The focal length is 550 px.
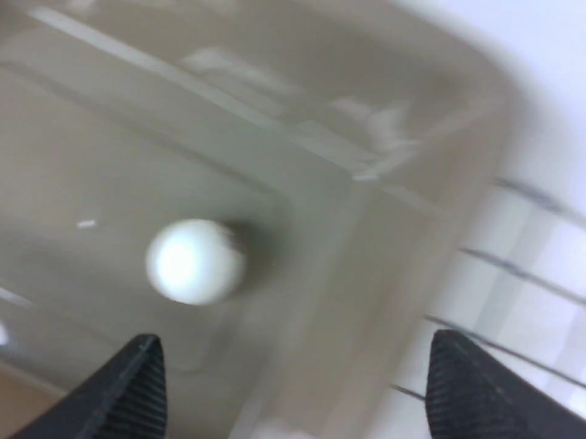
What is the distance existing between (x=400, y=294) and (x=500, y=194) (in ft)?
0.294

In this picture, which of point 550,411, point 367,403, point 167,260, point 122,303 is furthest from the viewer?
point 122,303

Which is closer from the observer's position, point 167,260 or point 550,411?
point 550,411

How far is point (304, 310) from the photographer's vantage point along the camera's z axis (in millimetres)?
266

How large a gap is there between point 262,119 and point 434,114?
0.086 meters

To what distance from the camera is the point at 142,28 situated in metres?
0.272

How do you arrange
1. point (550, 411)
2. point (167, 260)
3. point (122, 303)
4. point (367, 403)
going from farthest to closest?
point (122, 303)
point (167, 260)
point (367, 403)
point (550, 411)

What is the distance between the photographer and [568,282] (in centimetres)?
27.5

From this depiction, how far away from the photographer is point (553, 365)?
0.271 m

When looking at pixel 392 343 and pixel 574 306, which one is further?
pixel 574 306

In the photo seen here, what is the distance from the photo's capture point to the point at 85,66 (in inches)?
10.71

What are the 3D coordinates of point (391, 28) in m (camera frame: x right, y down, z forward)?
(0.033, -0.064, 0.188)

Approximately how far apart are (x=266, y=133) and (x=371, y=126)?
5.1 centimetres

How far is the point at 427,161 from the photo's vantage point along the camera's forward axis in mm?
259

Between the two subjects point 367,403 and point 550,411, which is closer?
point 550,411

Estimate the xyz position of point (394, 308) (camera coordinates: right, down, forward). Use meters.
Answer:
(0.041, 0.036, 0.222)

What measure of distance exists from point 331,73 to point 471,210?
81 mm

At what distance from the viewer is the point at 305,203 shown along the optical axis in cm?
27.0

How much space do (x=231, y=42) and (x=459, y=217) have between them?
12.8 cm

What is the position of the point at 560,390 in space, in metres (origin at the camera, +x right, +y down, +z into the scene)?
(0.129, 0.083, 0.271)

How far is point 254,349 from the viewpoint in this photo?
262 millimetres

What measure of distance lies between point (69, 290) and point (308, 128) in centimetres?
13.9

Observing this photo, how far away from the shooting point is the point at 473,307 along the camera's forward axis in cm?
27.1
